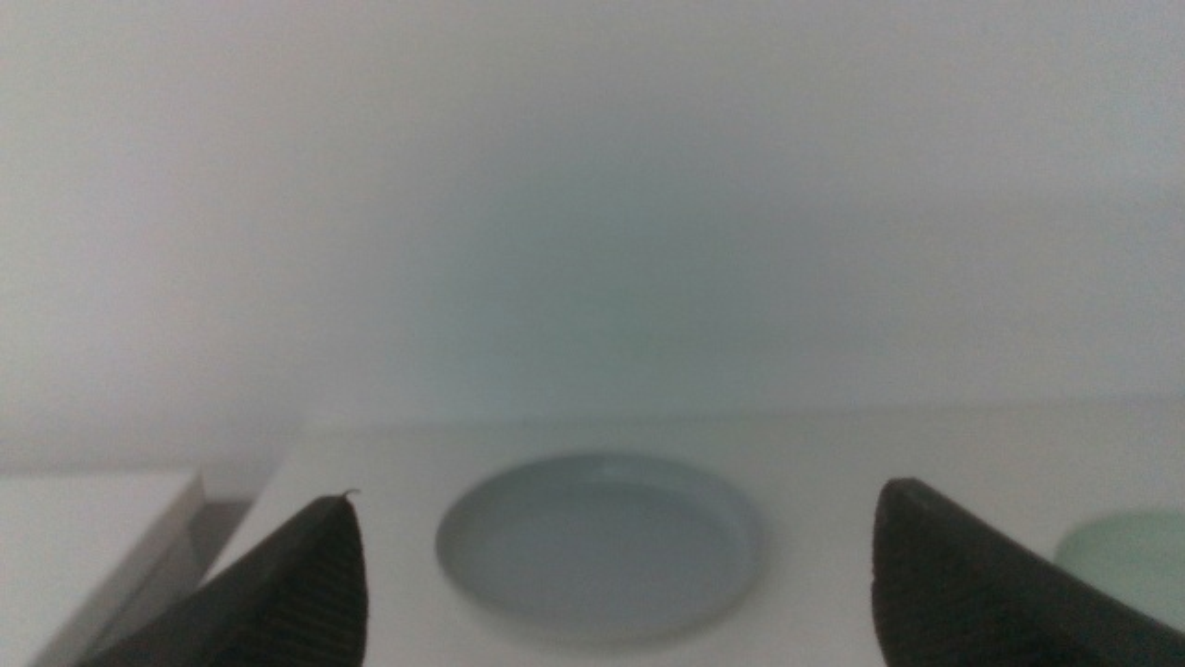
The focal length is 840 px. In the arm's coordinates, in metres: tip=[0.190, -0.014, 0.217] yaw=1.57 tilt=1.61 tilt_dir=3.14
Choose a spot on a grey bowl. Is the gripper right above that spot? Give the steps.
Grey bowl: pixel (602, 551)
Going straight down, the gripper lands: below the image
Error right in the image ~ 0.001 m
Error up in the image ~ 0.308 m
Image right, in the arm's axes = (cos(yaw), sin(yaw)) = (cos(1.57), sin(1.57)) = (0.001, 1.000)
Image up, in the arm's axes = (-sin(yaw), cos(yaw)) = (-1.000, 0.001)
Move = error right * image right + error up * image up = 0.001 * (0.001, 1.000) + 0.308 * (-1.000, 0.001) = (-0.308, 0.001) m
Goal = tip + move = (0.190, -0.014) + (-0.308, 0.001) = (-0.118, -0.013) m
Length of the move = sqrt((-0.308)**2 + 0.001**2) = 0.308 m
Lined up (within 0.02 m)? 0.308 >= 0.02, so no
